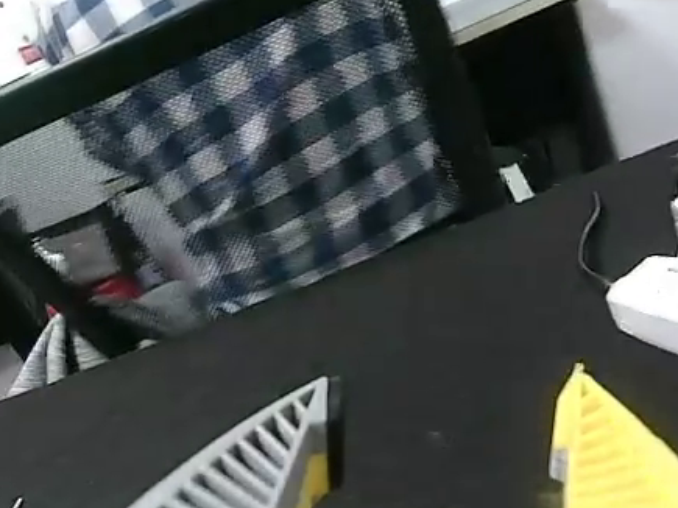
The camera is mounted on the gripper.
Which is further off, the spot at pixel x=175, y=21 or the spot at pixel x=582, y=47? The spot at pixel x=582, y=47.
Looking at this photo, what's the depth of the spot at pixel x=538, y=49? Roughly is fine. 1470 mm.
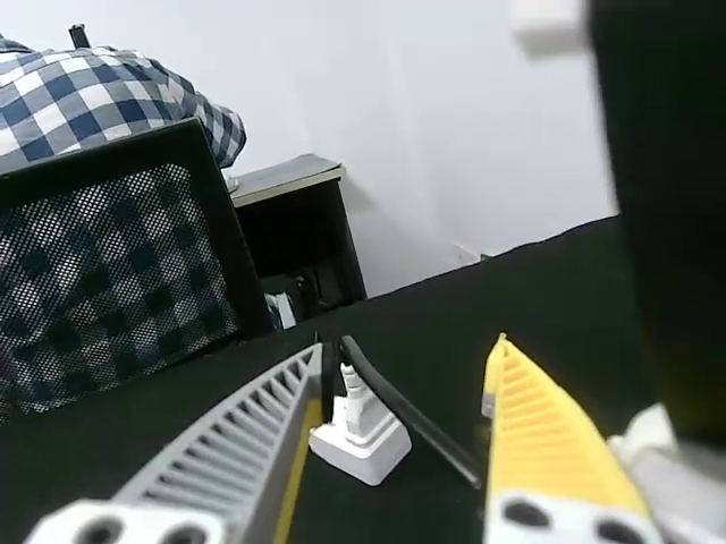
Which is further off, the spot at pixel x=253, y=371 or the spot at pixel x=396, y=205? The spot at pixel x=396, y=205.
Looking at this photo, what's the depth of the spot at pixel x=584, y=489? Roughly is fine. 82 mm.
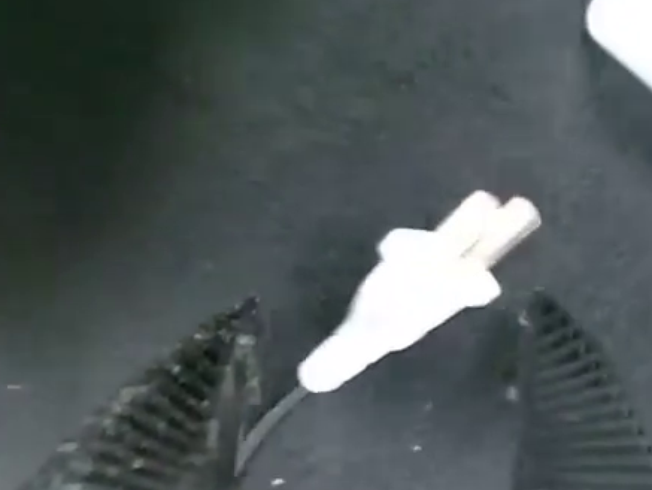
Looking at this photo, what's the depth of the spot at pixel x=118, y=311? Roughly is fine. 132 mm.
